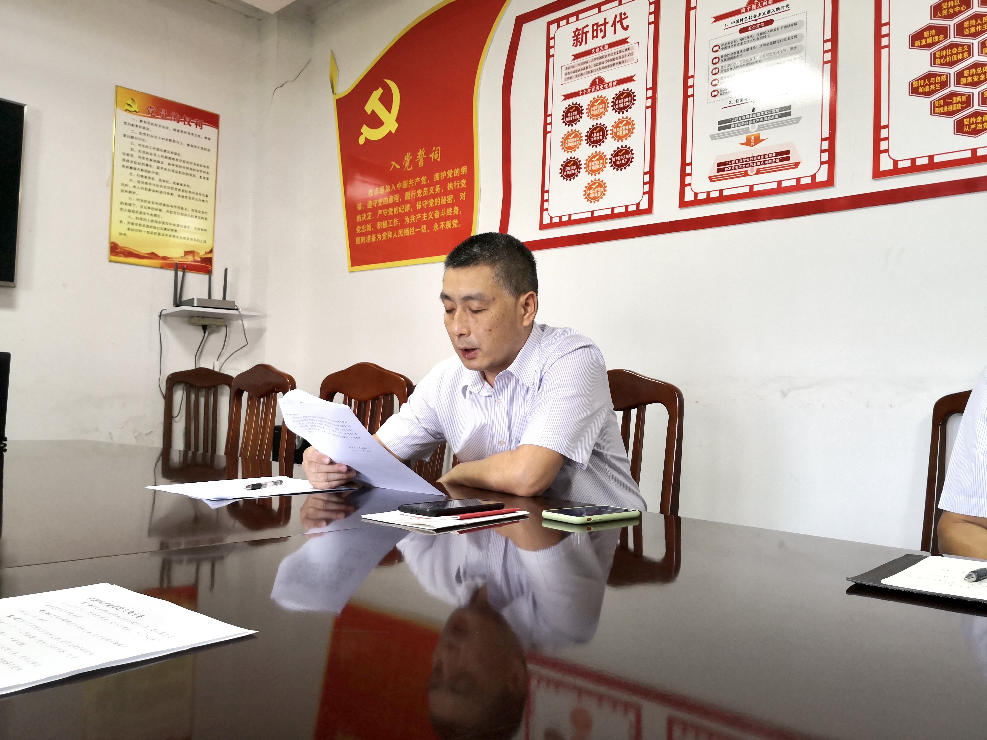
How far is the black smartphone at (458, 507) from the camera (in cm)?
115.8
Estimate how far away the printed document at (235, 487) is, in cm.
141.7
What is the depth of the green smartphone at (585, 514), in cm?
118.9
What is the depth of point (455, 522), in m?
1.144
